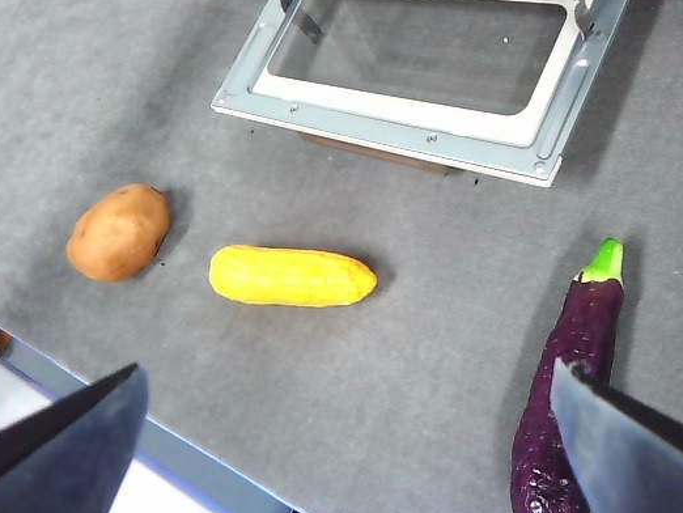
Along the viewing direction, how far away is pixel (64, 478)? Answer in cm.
Close to 9.7 centimetres.

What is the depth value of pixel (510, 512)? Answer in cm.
It's 34.1 centimetres away.

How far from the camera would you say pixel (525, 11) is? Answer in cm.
Somewhere near 45.1 centimetres.

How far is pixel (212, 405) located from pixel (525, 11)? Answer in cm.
Best guess: 38.5 centimetres.

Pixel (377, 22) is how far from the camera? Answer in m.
About 0.512 metres from the camera.

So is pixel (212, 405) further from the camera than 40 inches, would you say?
No

